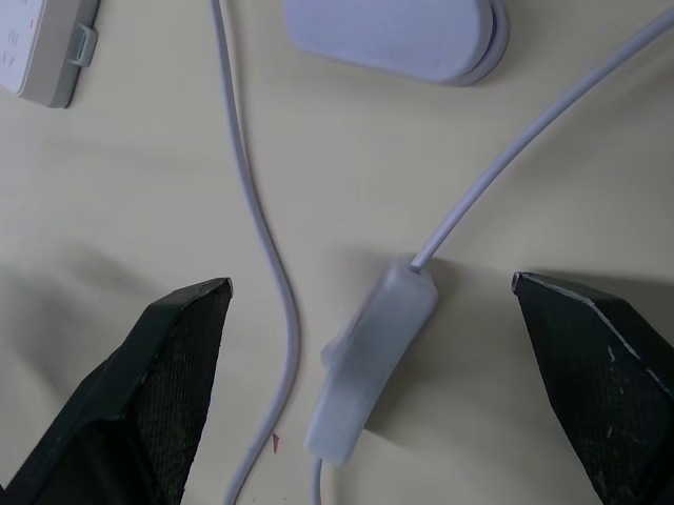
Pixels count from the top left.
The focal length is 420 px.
Question: Quick one: pixel (347, 226) nearer the lens than pixel (450, 109)?
1. Yes 2. No
Answer: 2

Question: I need to know: is the small white oblong inline switch at (369, 364) over 20 centimeters from the camera?
1. No 2. Yes
Answer: 1

Question: How far does the camera sit from pixel (195, 337)?
1. 8 centimeters 2. 16 centimeters
Answer: 1

Question: Is pixel (611, 305) nearer to the camera than pixel (437, 39), or the other way round?
1. pixel (437, 39) 2. pixel (611, 305)
Answer: 2

Question: how far between pixel (439, 244) and the small white oblong inline switch at (369, 364)
Round it.
Answer: 4 centimeters

